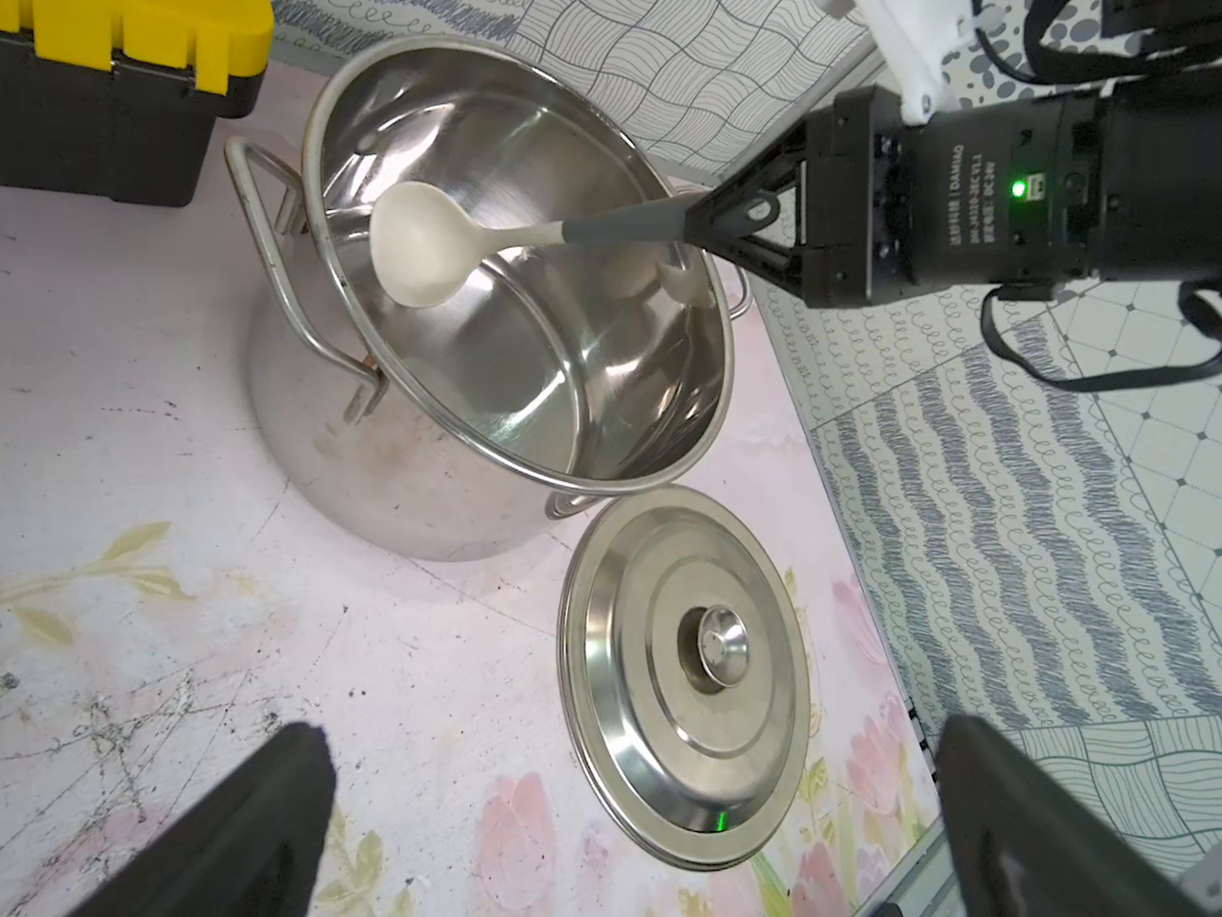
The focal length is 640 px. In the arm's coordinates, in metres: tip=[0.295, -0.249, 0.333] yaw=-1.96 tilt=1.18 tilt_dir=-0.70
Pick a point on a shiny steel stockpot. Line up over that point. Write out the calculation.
Shiny steel stockpot: at (427, 491)
Spot straight below the gripper: (242, 833)
Offset right in the picture ≈ 0.023 m
Offset up in the picture ≈ 0.131 m
Picture right, in the arm's axes = (cos(yaw), sin(yaw)) = (cos(-1.96), sin(-1.96)) = (-0.379, -0.925)
Picture up, in the arm's axes = (-sin(yaw), cos(yaw)) = (0.925, -0.379)
Move = offset right × picture right + offset up × picture up = 0.023 × (-0.379, -0.925) + 0.131 × (0.925, -0.379) = (0.112, -0.071) m
Target = tip + move = (0.295, -0.249) + (0.112, -0.071) = (0.407, -0.320) m
Length of the move = √(0.112² + (-0.071)²) = 0.133 m
Lined up already (within 0.02 m)? 0.133 ≥ 0.02, so no
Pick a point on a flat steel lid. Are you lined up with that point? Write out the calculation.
Flat steel lid: at (685, 677)
Spot straight below the gripper: (242, 833)
Offset right in the picture ≈ 0.272 m
Offset up in the picture ≈ 0.099 m
Picture right, in the arm's axes = (cos(yaw), sin(yaw)) = (cos(-1.96), sin(-1.96)) = (-0.379, -0.925)
Picture up, in the arm's axes = (-sin(yaw), cos(yaw)) = (0.925, -0.379)
Move = offset right × picture right + offset up × picture up = 0.272 × (-0.379, -0.925) + 0.099 × (0.925, -0.379) = (-0.012, -0.289) m
Target = tip + move = (0.295, -0.249) + (-0.012, -0.289) = (0.283, -0.538) m
Length of the move = √((-0.012)² + (-0.289)²) = 0.289 m
Lined up (within 0.02 m)? 0.289 ≥ 0.02, so no
